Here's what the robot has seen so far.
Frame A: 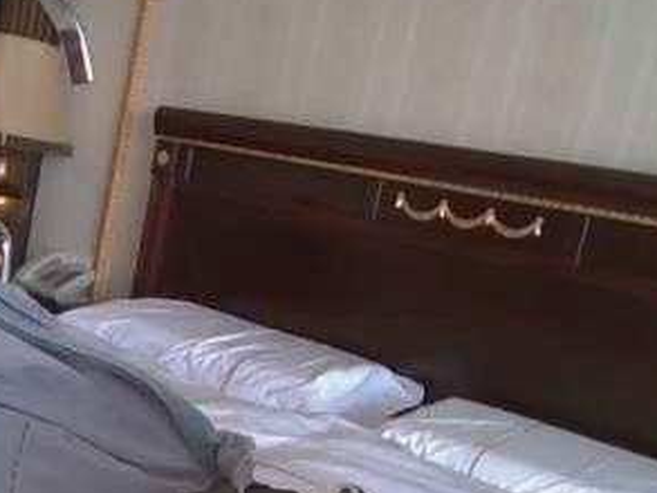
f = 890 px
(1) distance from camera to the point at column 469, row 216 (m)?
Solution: 2.05 m
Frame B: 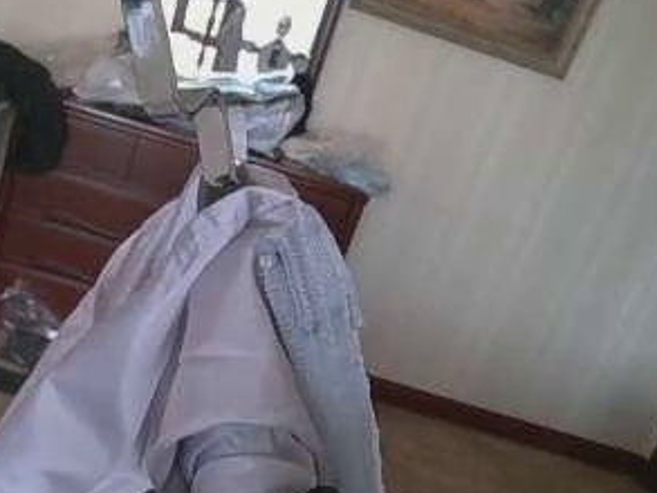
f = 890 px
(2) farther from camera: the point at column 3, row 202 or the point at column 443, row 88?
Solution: the point at column 443, row 88
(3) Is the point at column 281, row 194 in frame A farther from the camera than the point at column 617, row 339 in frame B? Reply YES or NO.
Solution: NO
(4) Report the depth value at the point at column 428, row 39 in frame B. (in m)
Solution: 3.30 m
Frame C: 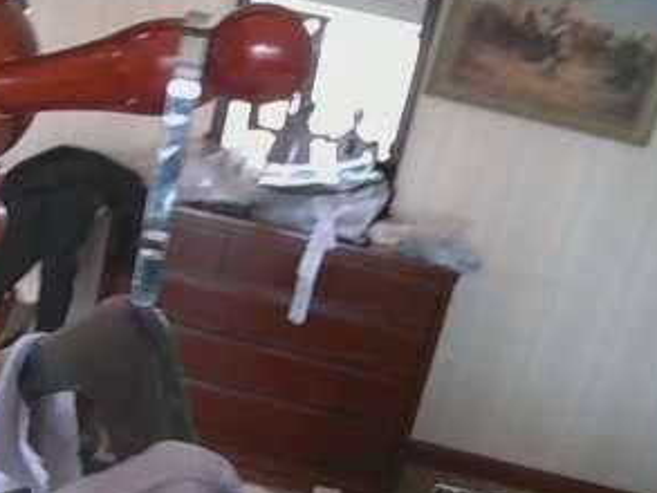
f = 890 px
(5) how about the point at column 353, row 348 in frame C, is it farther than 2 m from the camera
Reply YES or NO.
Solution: YES
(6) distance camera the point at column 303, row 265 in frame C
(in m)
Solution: 2.94 m
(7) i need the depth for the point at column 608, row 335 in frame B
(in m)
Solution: 3.69 m
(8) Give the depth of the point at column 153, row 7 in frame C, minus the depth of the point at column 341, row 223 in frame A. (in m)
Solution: 1.04 m
